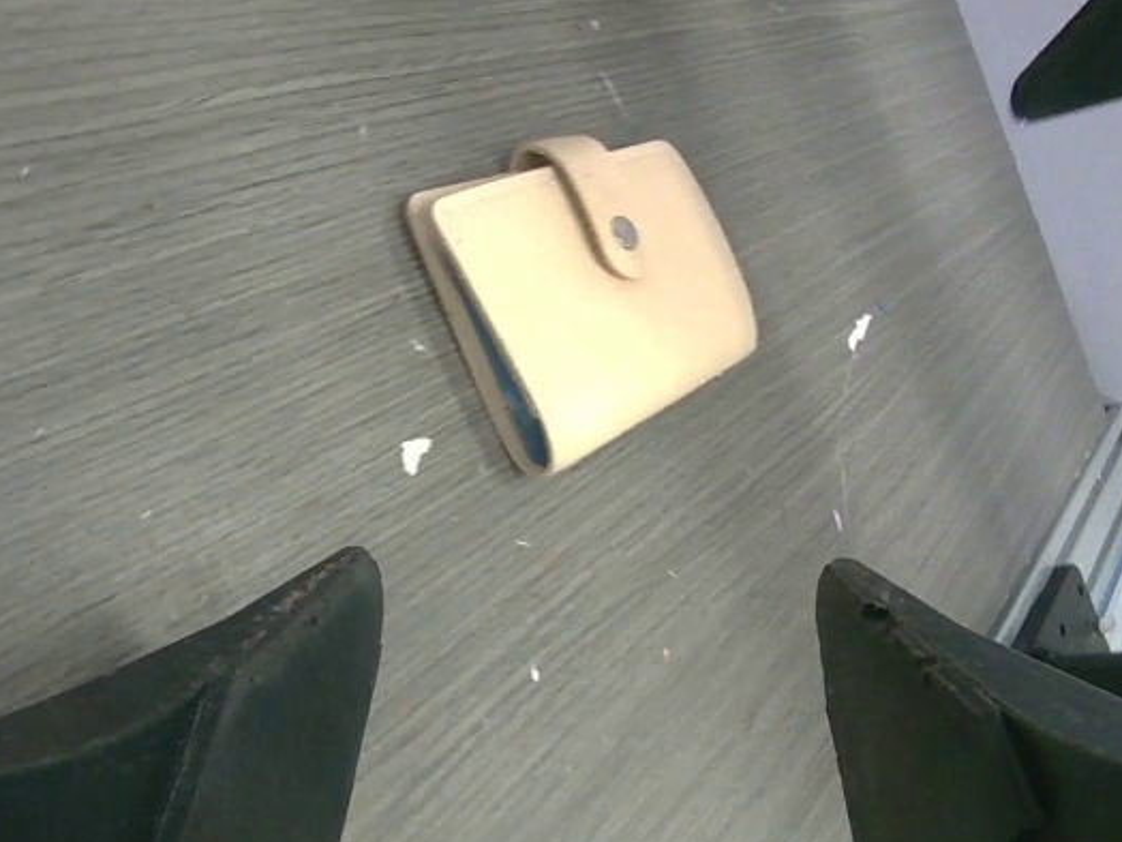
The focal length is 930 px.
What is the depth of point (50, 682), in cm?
15.8
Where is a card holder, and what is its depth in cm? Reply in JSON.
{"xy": [577, 253], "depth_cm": 24.8}
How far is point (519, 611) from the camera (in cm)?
23.3
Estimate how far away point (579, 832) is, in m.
0.233
